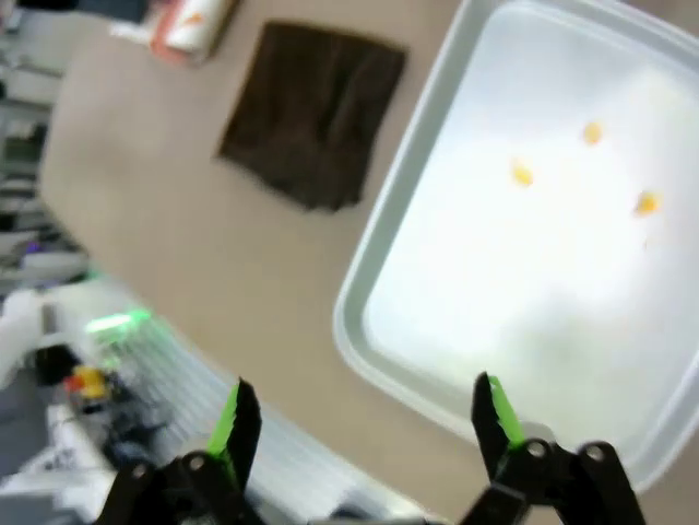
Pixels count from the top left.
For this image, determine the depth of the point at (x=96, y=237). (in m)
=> The point at (x=96, y=237) sits about 0.530 metres away.
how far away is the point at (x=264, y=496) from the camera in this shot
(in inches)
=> Estimated at 23.5 inches.
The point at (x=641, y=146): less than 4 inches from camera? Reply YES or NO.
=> NO
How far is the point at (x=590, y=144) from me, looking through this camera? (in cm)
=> That's 24.8 centimetres.
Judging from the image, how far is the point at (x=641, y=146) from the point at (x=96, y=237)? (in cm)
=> I'd say 68.1 centimetres.
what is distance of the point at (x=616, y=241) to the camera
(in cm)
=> Somewhere near 24.4 centimetres.
